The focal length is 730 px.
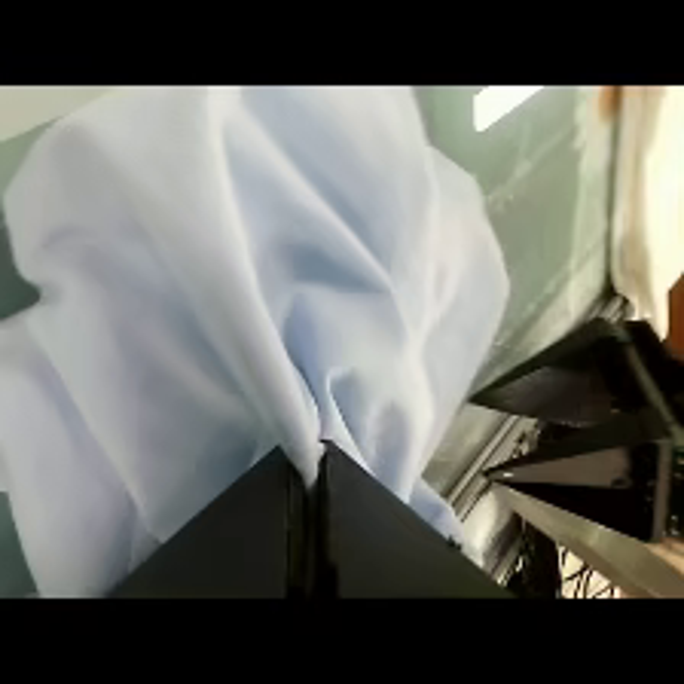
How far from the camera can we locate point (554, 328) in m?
0.567

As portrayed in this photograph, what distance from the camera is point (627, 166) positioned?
0.574 metres

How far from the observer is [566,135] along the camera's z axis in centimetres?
48.4

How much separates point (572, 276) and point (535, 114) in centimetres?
16.8

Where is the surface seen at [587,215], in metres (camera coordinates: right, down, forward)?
(0.205, -0.106, 0.560)

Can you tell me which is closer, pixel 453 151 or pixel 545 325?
pixel 453 151

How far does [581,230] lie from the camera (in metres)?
0.557

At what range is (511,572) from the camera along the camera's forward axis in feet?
2.027

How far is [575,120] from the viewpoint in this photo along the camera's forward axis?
0.489m

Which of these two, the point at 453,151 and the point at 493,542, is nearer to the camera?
the point at 453,151

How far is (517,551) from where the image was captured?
1.991 ft

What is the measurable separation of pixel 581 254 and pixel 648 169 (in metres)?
0.083

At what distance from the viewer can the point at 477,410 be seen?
48.6cm

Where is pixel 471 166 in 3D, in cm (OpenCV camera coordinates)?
(8.2, -10.0, 39.2)

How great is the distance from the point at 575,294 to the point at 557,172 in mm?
130

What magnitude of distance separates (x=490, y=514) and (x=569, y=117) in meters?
0.286

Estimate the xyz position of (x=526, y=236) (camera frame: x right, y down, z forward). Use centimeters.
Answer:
(13.5, -7.6, 47.6)

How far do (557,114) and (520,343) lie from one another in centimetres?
15.5

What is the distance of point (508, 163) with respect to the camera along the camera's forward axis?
0.427m

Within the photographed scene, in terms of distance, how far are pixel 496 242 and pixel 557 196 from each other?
0.296 feet
